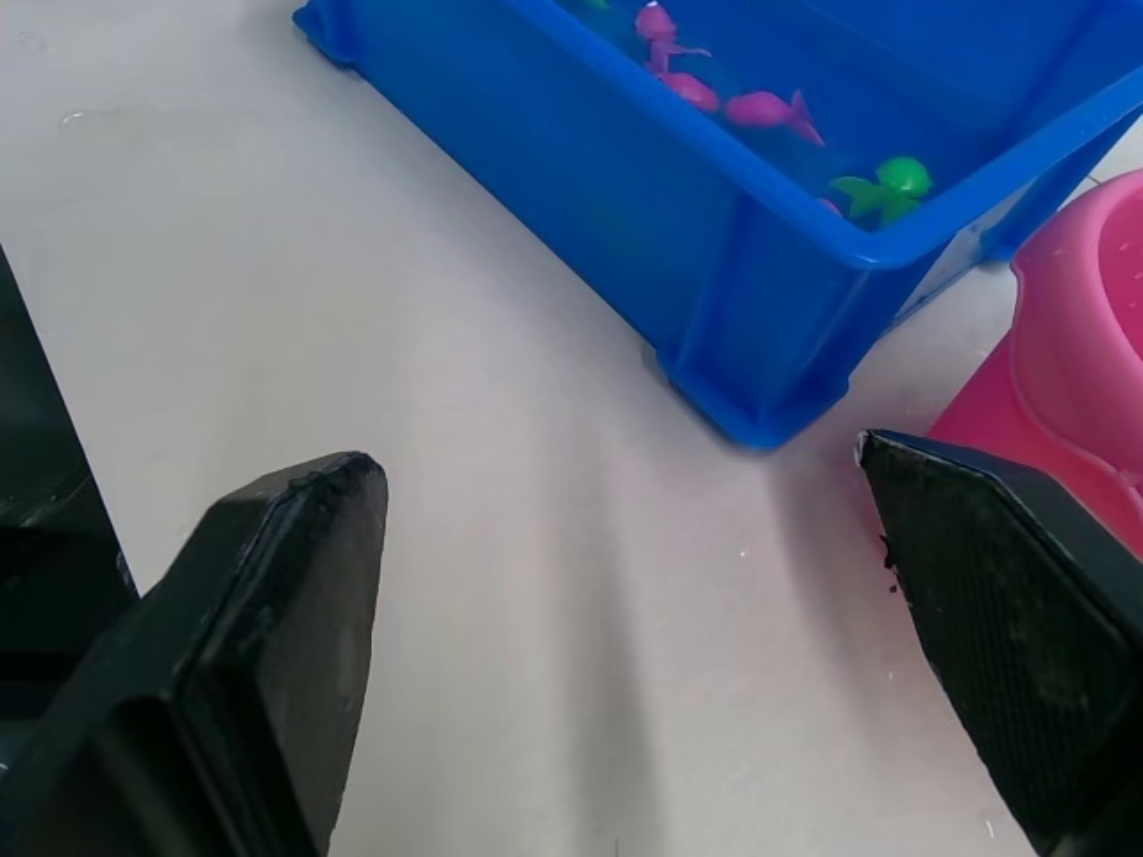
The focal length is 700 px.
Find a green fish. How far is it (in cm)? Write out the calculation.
Pixel: (902, 177)
Endpoints: (850, 206), (929, 177)
Apparent size = √((929 - 850)² + (206 - 177)²) = 84 px
Real size ≈ 2.9 cm
Depth = focal length · real size / apparent size = 700 · 2.9 / 84 = 24.2 cm
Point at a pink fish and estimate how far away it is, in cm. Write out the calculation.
Pixel: (759, 108)
Endpoints: (731, 99), (811, 119)
Apparent size = √((811 - 731)² + (119 - 99)²) = 82 px
Real size ≈ 3.4 cm
Depth = focal length · real size / apparent size = 700 · 3.4 / 82 = 29.0 cm
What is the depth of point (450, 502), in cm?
20.9
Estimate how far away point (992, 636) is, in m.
0.069
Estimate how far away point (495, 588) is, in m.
0.197
